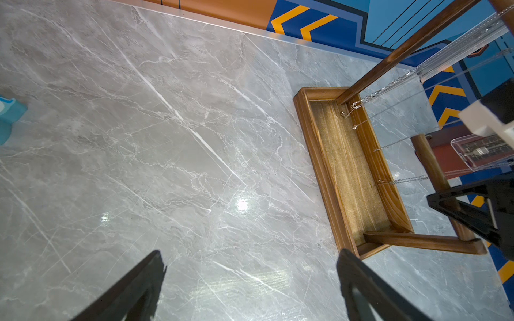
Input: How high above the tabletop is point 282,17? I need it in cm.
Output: approximately 1.9 centimetres
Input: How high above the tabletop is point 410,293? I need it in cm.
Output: approximately 0.0 centimetres
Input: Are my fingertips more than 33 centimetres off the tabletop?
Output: no
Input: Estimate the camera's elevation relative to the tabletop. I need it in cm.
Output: approximately 28.6 centimetres
